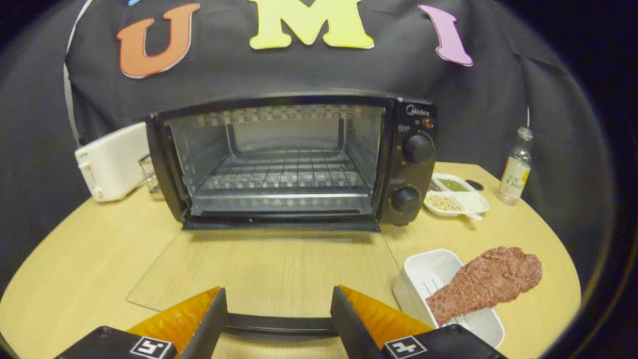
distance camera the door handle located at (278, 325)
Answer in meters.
0.132 m
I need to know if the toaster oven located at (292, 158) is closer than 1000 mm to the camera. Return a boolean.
True
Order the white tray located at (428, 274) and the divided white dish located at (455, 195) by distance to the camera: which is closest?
The white tray
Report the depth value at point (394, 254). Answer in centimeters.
26.3 cm
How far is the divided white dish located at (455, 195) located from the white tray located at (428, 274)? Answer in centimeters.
22.9 cm
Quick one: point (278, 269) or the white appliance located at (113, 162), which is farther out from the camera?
The white appliance located at (113, 162)
